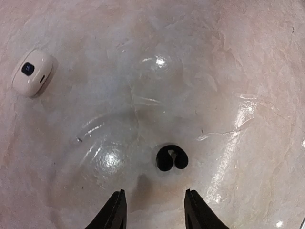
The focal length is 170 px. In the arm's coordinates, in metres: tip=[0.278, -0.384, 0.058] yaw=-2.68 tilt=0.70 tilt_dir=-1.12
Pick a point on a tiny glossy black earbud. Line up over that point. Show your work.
Tiny glossy black earbud: pixel (170, 159)
Spot straight below the gripper: (154, 185)
Gap right in the image: about 0.015 m
Gap up in the image: about 0.023 m
Image right, in the arm's axes = (cos(yaw), sin(yaw)) = (cos(-2.68), sin(-2.68)) = (-0.895, -0.445)
Image up, in the arm's axes = (-sin(yaw), cos(yaw)) = (0.445, -0.895)
Move = gap right * image right + gap up * image up = 0.015 * (-0.895, -0.445) + 0.023 * (0.445, -0.895) = (-0.003, -0.027) m
Goal = tip + move = (0.278, -0.384) + (-0.003, -0.027) = (0.275, -0.411) m
Length of the move = sqrt((-0.003)^2 + (-0.027)^2) = 0.027 m
Already lined up (within 0.02 m)? 0.027 >= 0.02, so no
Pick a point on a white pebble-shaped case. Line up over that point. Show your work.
White pebble-shaped case: pixel (33, 72)
Spot straight below the gripper: (154, 185)
Gap right in the image: about -0.119 m
Gap up in the image: about 0.102 m
Image right, in the arm's axes = (cos(yaw), sin(yaw)) = (cos(-2.68), sin(-2.68)) = (-0.895, -0.445)
Image up, in the arm's axes = (-sin(yaw), cos(yaw)) = (0.445, -0.895)
Move = gap right * image right + gap up * image up = -0.119 * (-0.895, -0.445) + 0.102 * (0.445, -0.895) = (0.152, -0.038) m
Goal = tip + move = (0.278, -0.384) + (0.152, -0.038) = (0.430, -0.422) m
Length of the move = sqrt(0.152^2 + (-0.038)^2) = 0.157 m
Already lined up (within 0.02 m)? 0.157 >= 0.02, so no
